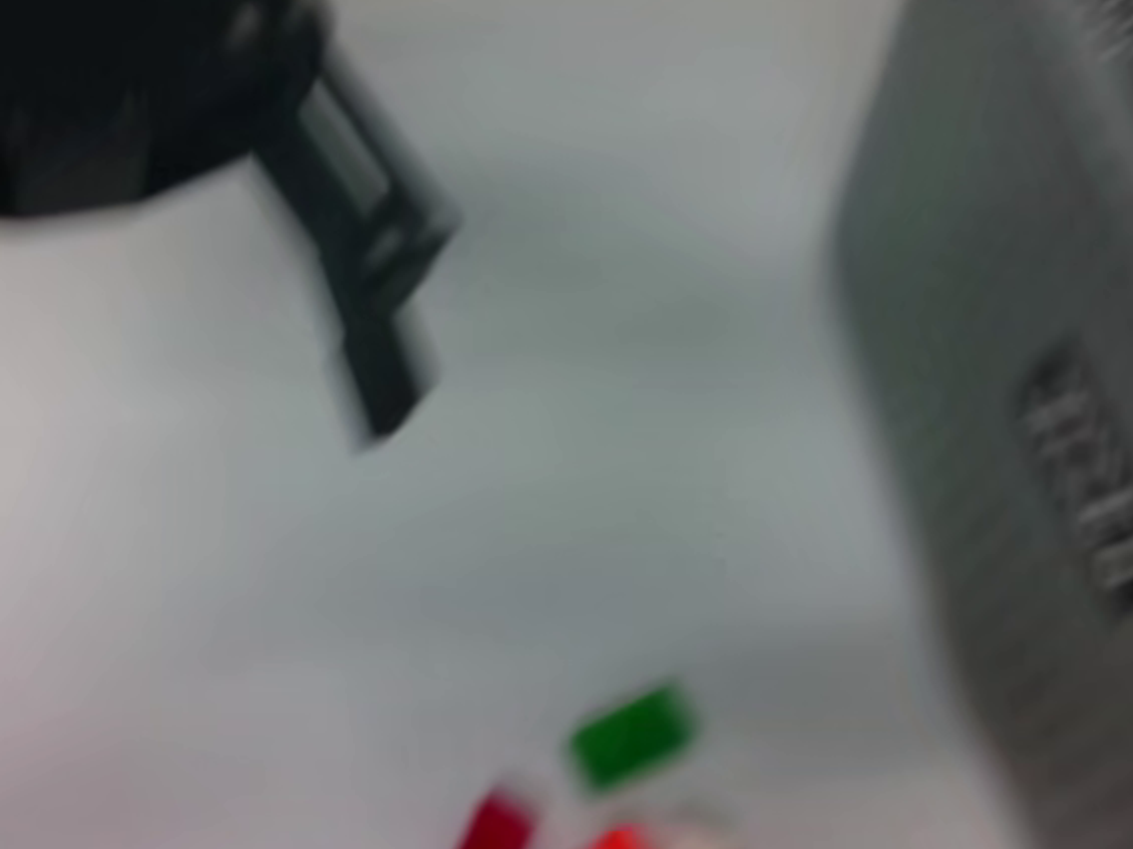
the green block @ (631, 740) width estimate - 2 centimeters.
